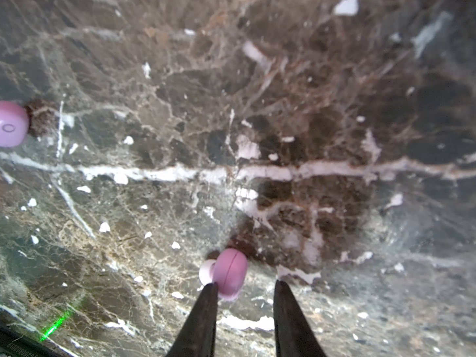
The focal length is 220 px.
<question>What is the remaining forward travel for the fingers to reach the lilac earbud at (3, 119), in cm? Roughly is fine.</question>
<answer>4 cm forward.</answer>
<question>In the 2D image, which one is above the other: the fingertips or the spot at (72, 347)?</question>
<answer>The fingertips appear above the spot at (72, 347) in the 2D image.</answer>
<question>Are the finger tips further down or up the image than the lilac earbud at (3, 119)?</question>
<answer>In the image, the finger tips appear further down.</answer>
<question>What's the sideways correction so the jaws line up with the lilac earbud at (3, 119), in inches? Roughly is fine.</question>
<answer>I'd say 4 in to the left.</answer>
